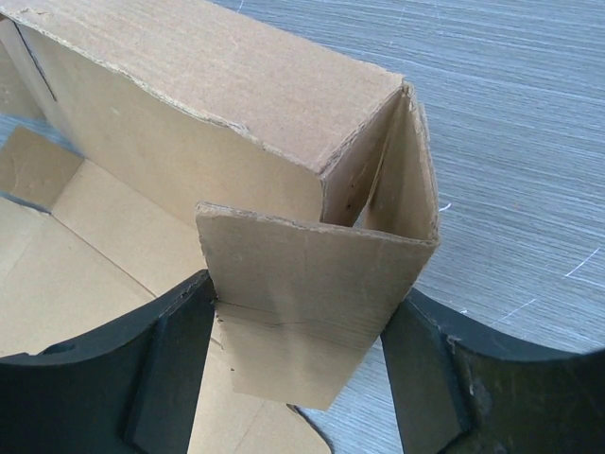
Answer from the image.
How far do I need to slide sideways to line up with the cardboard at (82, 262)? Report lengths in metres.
left 0.174m
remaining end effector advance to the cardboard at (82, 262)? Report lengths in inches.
~3.6in
